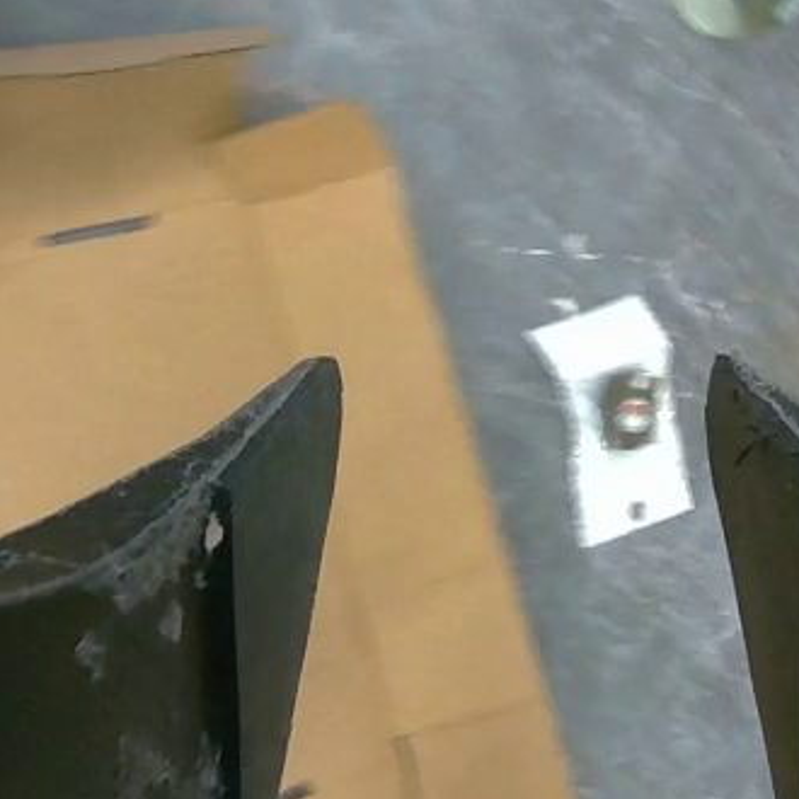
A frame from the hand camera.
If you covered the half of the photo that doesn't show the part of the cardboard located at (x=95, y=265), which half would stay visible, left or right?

Left.

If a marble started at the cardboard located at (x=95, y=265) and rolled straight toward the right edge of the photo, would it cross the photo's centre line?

Yes.

